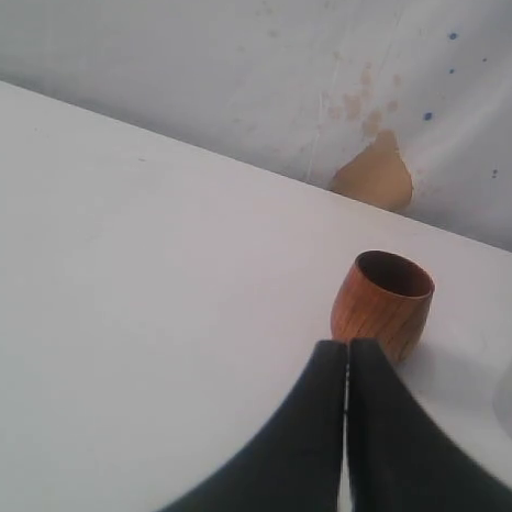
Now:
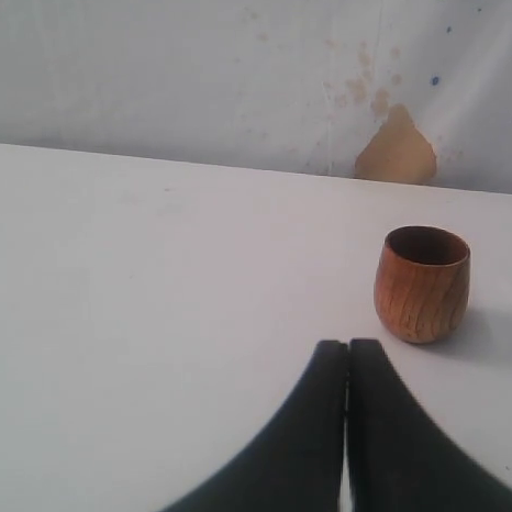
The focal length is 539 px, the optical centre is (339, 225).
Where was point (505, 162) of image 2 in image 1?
[477, 208]
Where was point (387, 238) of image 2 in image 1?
[357, 259]
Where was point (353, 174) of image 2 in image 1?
[330, 186]
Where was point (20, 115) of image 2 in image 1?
[4, 49]
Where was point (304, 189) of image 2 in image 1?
[280, 190]
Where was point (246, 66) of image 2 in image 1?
[249, 57]
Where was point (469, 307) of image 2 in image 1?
[421, 341]
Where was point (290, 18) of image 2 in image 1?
[304, 21]
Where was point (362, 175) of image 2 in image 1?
[338, 189]
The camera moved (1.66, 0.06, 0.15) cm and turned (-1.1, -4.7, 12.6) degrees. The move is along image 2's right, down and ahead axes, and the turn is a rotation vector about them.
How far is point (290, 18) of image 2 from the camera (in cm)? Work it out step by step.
Same point in image 1: (304, 21)
Lens distortion: small
Without the rotation = (304, 21) rotated by (1.1, 4.7, -12.6) degrees = (303, 18)
Parallax in x = 303 − 290 = 13 px
Pixels from centre = 303 − 339 = -36 px
Depth = (focal length × move right − pixels from centre × move ahead) ÷ parallax = (539 × 1.66 − (-36) × 0.15) ÷ 13 = (894.74 − (-5.4)) ÷ 13 = 900.14 ÷ 13 = 69.2 cm
